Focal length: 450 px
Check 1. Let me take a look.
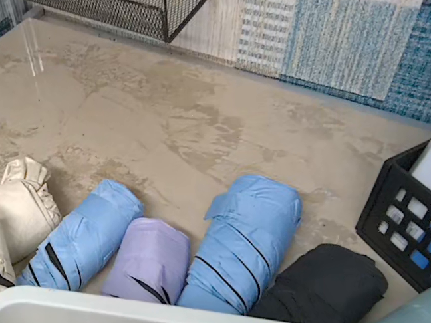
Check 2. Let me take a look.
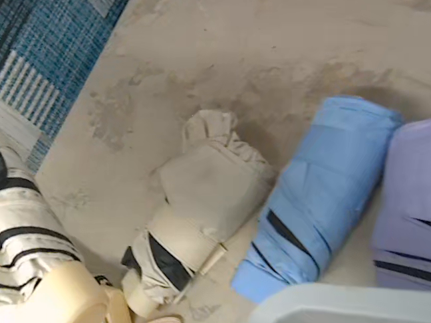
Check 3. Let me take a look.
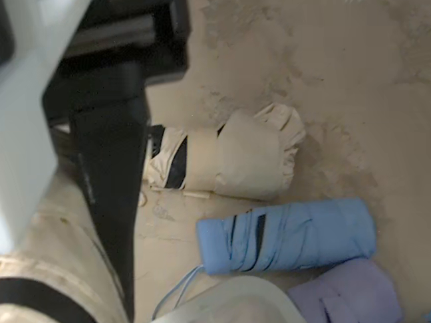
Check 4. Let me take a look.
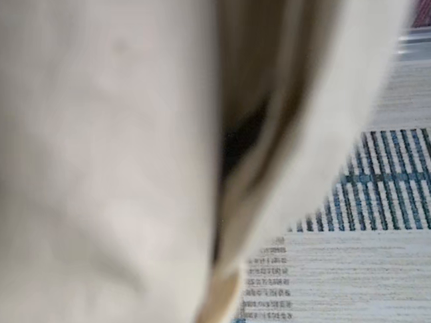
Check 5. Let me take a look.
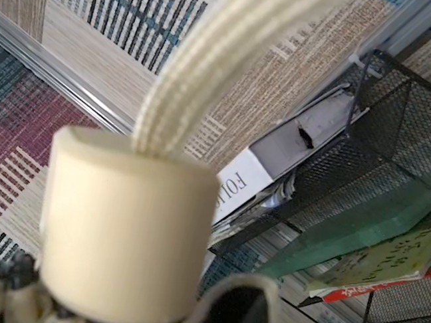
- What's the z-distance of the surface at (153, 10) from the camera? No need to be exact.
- 0.66 metres
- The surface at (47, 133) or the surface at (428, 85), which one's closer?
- the surface at (428, 85)
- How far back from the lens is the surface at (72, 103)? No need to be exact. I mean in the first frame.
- 0.63 metres
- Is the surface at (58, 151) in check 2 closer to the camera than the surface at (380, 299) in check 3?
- no
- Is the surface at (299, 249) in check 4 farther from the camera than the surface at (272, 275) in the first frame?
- yes
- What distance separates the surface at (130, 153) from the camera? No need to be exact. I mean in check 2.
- 0.55 metres
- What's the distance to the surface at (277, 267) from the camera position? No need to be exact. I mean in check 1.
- 0.44 metres
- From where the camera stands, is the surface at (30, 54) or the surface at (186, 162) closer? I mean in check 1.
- the surface at (186, 162)
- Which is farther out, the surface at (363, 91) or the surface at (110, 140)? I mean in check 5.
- the surface at (363, 91)
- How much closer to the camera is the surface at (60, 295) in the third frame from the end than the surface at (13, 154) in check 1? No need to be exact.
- 0.46 metres
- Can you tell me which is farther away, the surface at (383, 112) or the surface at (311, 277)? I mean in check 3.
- the surface at (383, 112)
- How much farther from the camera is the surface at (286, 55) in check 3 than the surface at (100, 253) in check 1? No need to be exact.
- 0.22 metres
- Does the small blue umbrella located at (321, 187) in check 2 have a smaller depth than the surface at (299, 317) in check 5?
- yes
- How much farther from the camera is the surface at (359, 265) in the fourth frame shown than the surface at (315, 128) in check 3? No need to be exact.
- 0.10 metres
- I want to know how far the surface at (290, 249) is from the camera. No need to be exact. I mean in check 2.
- 0.35 metres
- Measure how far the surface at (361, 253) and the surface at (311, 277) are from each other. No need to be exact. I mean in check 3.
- 0.05 metres
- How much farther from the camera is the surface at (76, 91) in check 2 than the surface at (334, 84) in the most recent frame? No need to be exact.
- 0.16 metres
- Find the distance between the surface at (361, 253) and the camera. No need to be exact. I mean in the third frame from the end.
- 0.48 metres
